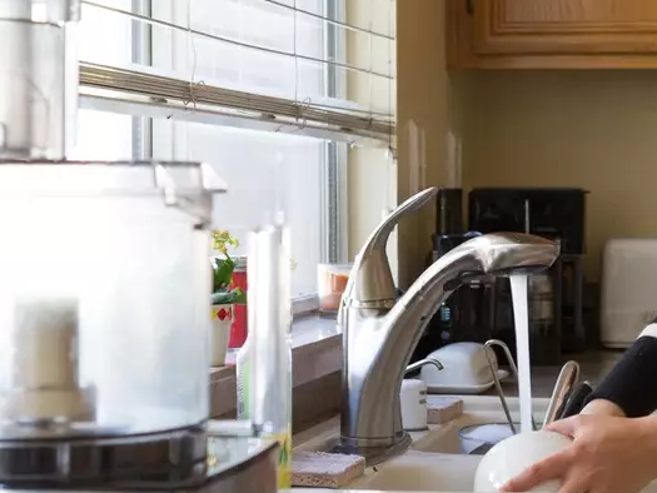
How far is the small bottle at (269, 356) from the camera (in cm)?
120.5
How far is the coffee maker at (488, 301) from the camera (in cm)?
265.6
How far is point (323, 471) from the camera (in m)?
1.487
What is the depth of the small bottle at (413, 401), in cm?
179.6
